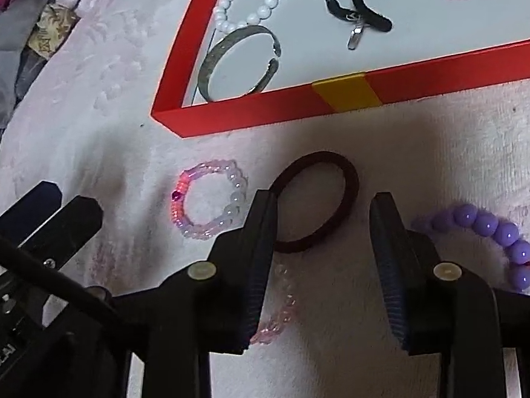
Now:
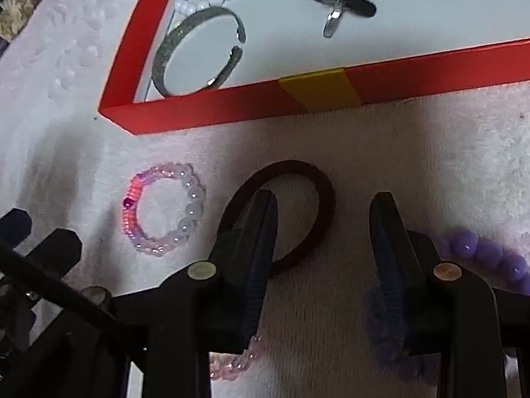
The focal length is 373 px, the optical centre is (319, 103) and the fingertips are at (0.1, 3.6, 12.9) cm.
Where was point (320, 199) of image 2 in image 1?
[346, 181]
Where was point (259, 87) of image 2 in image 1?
[293, 91]
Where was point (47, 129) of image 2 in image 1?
[94, 136]
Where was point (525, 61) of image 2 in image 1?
[519, 62]
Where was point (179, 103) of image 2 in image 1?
[222, 108]
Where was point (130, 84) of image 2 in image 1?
[178, 93]
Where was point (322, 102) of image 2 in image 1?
[348, 103]
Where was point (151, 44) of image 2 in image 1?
[195, 58]
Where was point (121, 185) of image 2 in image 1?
[169, 181]
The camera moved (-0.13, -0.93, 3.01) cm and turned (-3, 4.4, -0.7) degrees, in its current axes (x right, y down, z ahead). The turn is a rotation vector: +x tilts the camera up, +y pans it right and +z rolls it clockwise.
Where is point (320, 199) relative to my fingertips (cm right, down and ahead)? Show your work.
Match in image 1: (346, 181)
Lens distortion: small
Without the rotation = (346, 181) rotated by (3, -4.4, 0.7) degrees = (316, 161)
Disparity in y = 161 - 199 = -38 px
Pixels from centre = 161 - 103 = 58 px
Depth = (focal length * move down - pixels from centre * move ahead) / disparity = (373 * (-0.93) - 58 * 3.01) / (-38) = (-346.89 - 174.58) / (-38) = -521.47 / (-38) = 13.7 cm
Right of the camera = (x - centre x) * depth / focal length = (320 - 319) * 13.7 / 373 = 0.0 cm
Down from the camera = (y - centre y) * depth / focal length = (199 - 103) * 13.7 / 373 = 3.5 cm
Offset = (right, down, depth) - fingertips = (0.0, 3.5, 13.7) - (0.1, 3.6, 12.9) = (-0.1, -0.1, 0.8) cm
If I closed now, would that point be between the fingertips? maybe
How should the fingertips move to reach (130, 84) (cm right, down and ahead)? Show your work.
Match in image 1: (178, 93)
Lens distortion: too large to triangulate
Depth by eye ≈ 20.2 cm
Right of the camera ≈ -11.3 cm
Down from the camera ≈ -1.1 cm
Offset = (right, down, depth) - fingertips = (-11.3, -1.1, 20.2) - (0.1, 3.6, 12.9) = (-11.4, -4.7, 7.3) cm
If I closed now, would that point be between the fingertips? no
